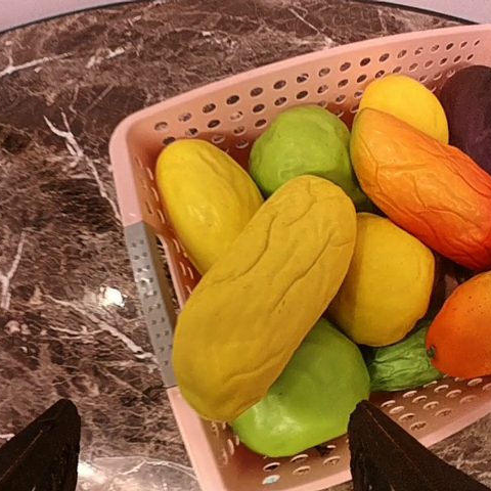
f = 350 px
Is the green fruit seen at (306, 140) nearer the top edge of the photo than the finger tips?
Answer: Yes.
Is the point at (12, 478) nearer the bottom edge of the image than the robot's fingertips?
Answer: Yes.
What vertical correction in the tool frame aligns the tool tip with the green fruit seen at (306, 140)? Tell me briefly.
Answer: The green fruit seen at (306, 140) is 6 cm up.
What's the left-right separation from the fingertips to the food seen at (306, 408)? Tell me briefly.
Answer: Looks like 4 cm to the right.
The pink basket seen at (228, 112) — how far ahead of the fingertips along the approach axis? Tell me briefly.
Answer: About 15 cm along the axis.
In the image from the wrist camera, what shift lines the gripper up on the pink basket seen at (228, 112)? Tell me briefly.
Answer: Slide 1 cm to the right and 7 cm up.
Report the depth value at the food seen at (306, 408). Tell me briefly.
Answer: Approximately 14 cm.
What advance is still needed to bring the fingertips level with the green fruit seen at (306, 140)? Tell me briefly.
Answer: The green fruit seen at (306, 140): 12 cm.
